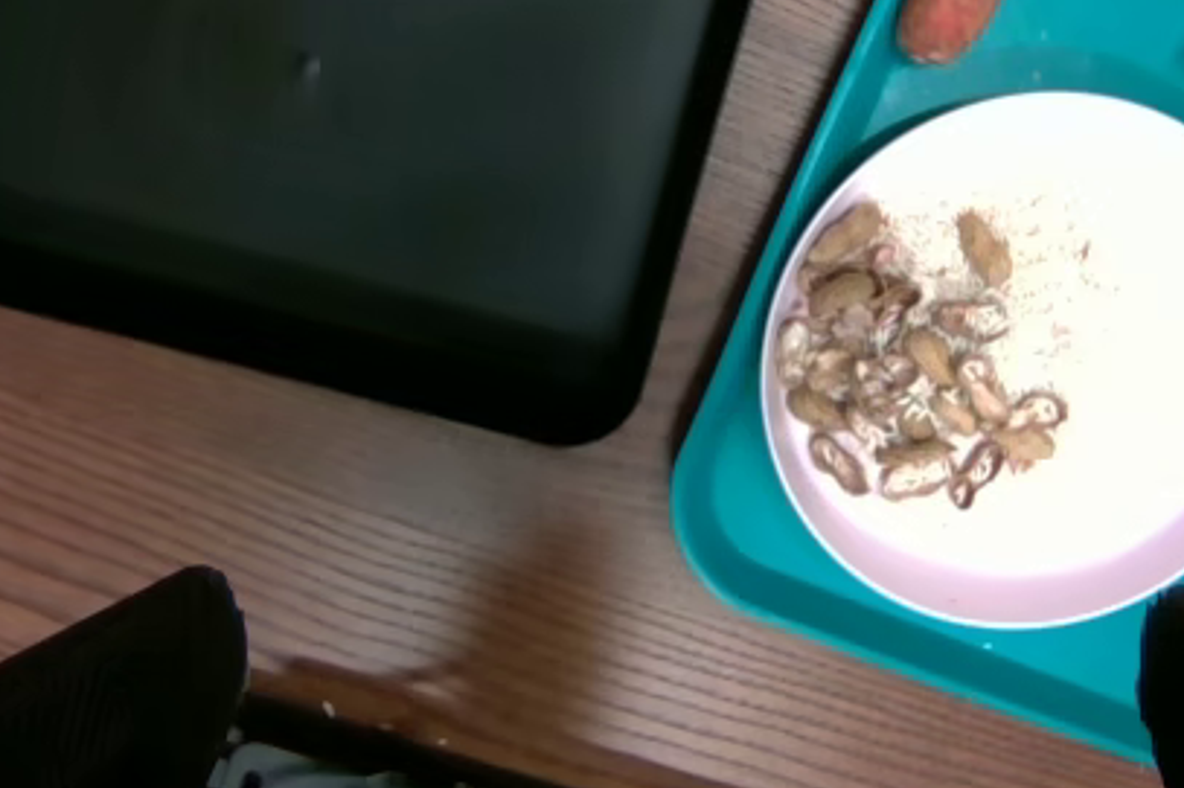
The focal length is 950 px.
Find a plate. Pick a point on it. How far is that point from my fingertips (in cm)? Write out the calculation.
Where the fingertips would meet: at (685, 623), depth ≈ 9.5 cm
Plate: at (1153, 295), depth ≈ 32.7 cm
Ahead = object depth − fingertip depth = 32.7 − 9.5 = 23.2 cm
Right of the fingertips ≈ 16.0 cm
Down from the fingertips ≈ -3.2 cm
Total distance = √(ahead² + right² + down²) = √(23.2² + 16.0² + (-3.2)²) = 28.4 cm
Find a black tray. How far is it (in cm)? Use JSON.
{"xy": [257, 33], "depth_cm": 30.5}
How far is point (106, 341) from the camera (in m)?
0.323
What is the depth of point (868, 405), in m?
0.323
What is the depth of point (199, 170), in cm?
31.3
